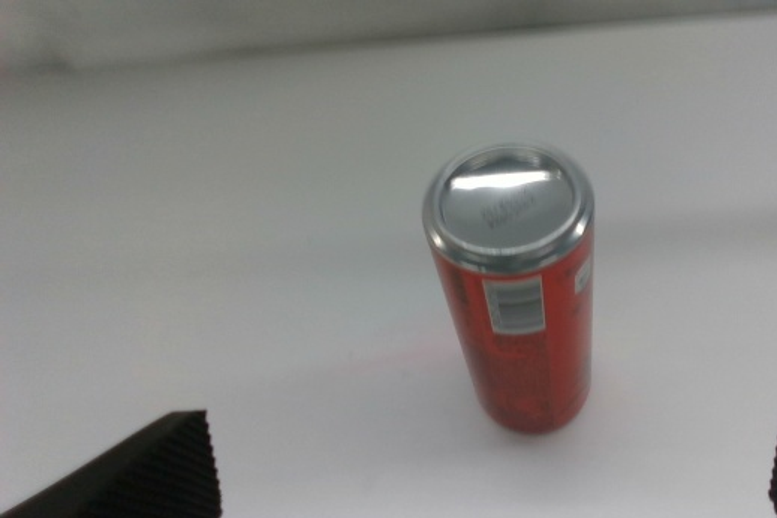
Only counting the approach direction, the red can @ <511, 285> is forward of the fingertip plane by 10.3 centimetres.
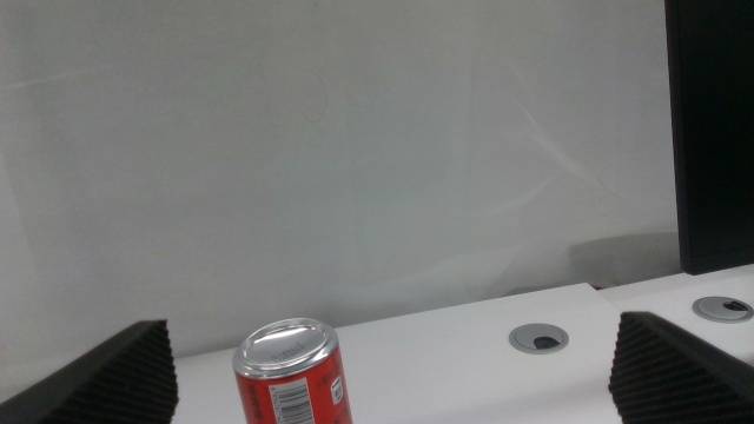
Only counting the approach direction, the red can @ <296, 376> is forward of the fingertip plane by 11.9 centimetres.
